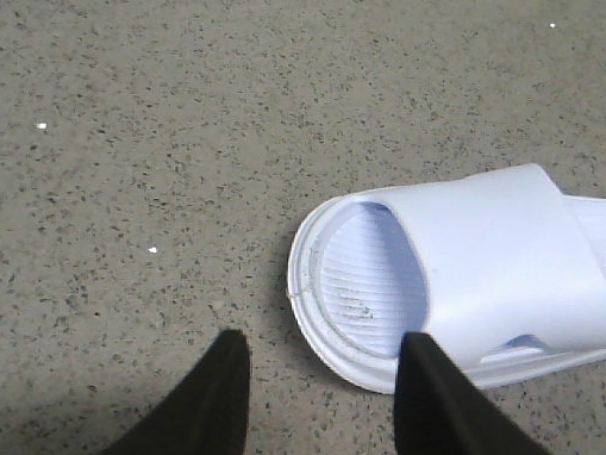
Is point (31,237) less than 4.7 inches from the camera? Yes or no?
No
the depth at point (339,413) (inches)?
About 9.3 inches
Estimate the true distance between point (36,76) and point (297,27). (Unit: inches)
About 6.1 inches
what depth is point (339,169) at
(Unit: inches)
About 12.1 inches
